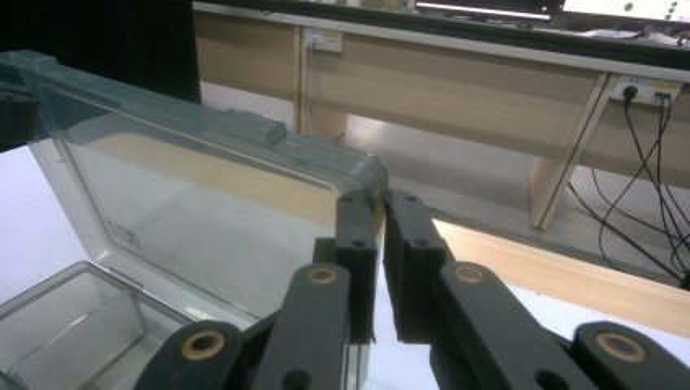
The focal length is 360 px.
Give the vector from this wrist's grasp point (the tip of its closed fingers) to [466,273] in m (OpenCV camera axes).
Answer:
(0.015, 0.009, -0.043)

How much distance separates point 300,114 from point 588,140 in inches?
48.05

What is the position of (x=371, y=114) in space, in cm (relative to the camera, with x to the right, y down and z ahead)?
(12.3, -37.1, 163.0)

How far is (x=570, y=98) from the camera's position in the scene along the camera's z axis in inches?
50.85

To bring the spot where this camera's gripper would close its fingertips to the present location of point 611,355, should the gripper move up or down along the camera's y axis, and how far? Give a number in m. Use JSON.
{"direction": "down", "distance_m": 0.017}

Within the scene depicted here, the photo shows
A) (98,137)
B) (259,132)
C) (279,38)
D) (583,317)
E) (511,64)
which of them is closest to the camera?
(259,132)

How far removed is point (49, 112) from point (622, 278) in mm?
478

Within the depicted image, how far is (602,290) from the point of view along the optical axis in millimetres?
334

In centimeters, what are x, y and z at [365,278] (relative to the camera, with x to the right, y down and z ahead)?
(0.4, 1.8, 7.8)

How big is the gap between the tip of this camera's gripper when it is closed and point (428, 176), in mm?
1852

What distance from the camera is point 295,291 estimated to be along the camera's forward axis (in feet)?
0.210

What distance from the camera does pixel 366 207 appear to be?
9.6 cm

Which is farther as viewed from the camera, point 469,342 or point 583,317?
point 583,317

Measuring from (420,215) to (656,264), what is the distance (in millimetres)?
1806

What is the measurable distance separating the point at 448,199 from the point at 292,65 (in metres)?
0.968

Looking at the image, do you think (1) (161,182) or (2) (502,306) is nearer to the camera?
(2) (502,306)

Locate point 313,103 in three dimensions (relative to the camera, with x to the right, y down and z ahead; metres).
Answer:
(-0.154, -0.445, 1.712)

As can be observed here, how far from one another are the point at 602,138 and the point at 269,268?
150.8 cm

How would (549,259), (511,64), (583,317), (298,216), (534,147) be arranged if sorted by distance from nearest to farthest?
(298,216) → (583,317) → (549,259) → (511,64) → (534,147)

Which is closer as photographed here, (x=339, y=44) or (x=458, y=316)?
(x=458, y=316)

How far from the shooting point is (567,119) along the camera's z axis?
1.331m

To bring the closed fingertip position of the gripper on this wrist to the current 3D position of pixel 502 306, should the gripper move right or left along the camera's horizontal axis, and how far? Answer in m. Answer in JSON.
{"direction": "right", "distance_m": 0.018}

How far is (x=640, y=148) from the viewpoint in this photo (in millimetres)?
1238

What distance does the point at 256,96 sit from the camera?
2671mm

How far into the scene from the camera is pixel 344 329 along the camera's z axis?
5.7 cm

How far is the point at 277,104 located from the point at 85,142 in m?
2.489

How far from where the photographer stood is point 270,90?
173.0cm
